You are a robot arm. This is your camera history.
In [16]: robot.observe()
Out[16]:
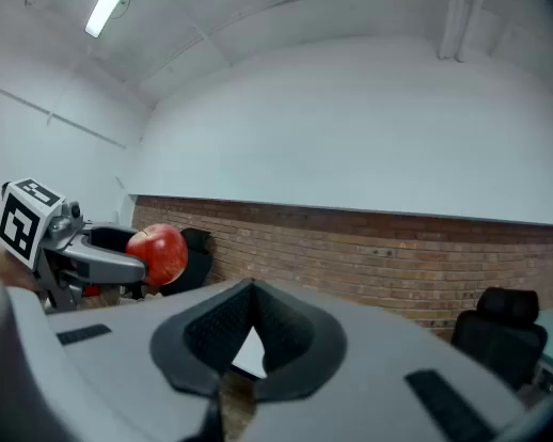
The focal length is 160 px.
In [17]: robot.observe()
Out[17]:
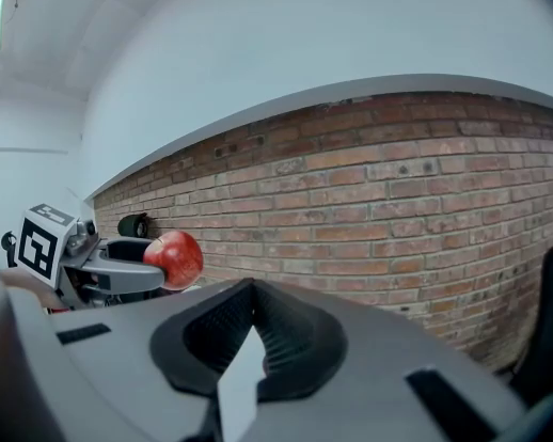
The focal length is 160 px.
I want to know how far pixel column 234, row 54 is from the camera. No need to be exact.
From the lens, pixel column 234, row 54 is about 36 cm away.
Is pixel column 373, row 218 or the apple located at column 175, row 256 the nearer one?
Measured from the camera, the closer of pixel column 373, row 218 and the apple located at column 175, row 256 is the apple located at column 175, row 256.
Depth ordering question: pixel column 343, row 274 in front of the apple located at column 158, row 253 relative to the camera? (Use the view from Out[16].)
no
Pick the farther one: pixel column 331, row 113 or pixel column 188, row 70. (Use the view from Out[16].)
Between pixel column 331, row 113 and pixel column 188, row 70, the greater distance from the camera belongs to pixel column 188, row 70.
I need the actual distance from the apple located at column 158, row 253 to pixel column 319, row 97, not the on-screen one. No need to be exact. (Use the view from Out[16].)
The distance separating the apple located at column 158, row 253 and pixel column 319, row 97 is roughly 129 cm.
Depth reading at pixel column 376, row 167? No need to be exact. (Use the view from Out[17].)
Pixel column 376, row 167 lies at roughly 43 cm from the camera.
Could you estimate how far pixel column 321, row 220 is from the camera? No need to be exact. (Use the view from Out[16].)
Looking through the camera, pixel column 321, row 220 is about 102 cm away.
